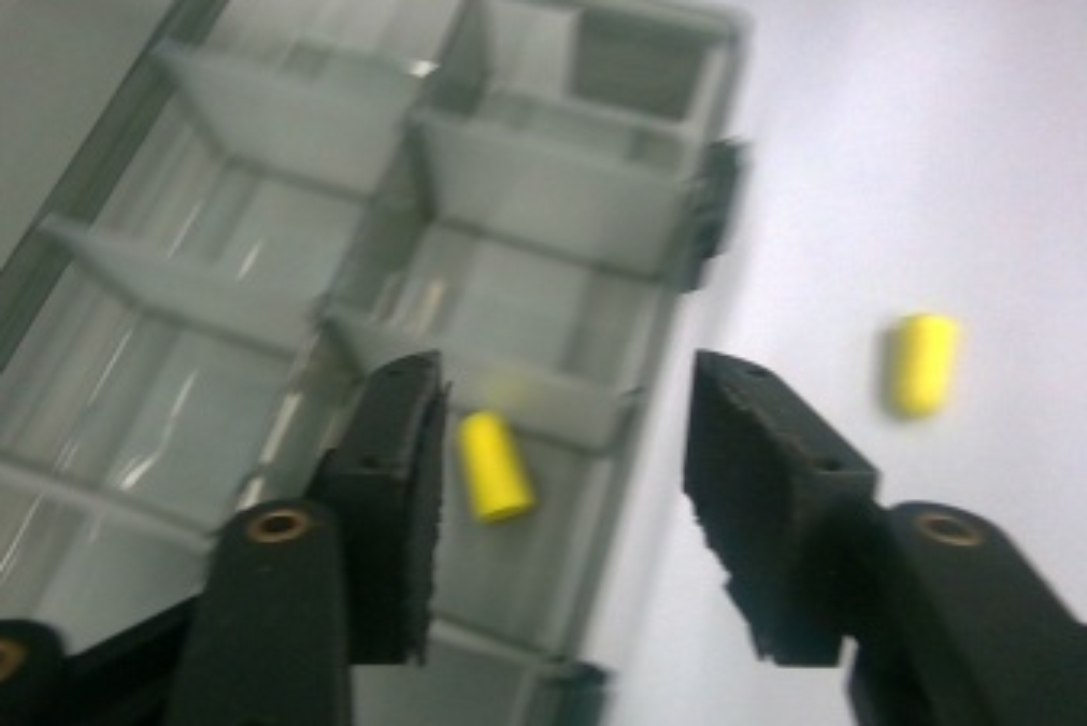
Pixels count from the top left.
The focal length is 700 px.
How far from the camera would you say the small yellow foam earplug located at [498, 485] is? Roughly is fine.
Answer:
About 15 cm
